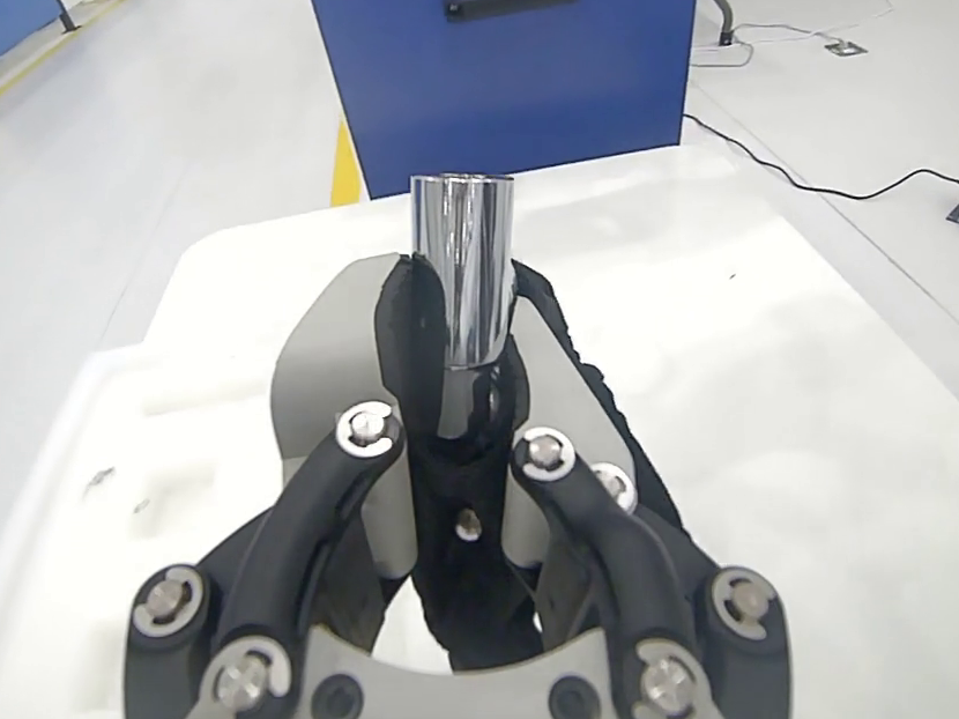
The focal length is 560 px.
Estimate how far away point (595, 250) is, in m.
0.504
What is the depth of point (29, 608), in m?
0.286
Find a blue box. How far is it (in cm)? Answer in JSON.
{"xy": [506, 52], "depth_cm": 59.5}
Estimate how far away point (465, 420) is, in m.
0.114
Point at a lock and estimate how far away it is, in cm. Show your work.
Position in the image: (462, 271)
Edges: (461, 173), (466, 369)
Size in pixels = sqrt((466 - 461)^2 + (369 - 173)^2) = 196 px
Physical size: about 3.9 cm
Depth = focal length * physical size / size in pixels = 560 * 3.9 / 196 = 11.1 cm
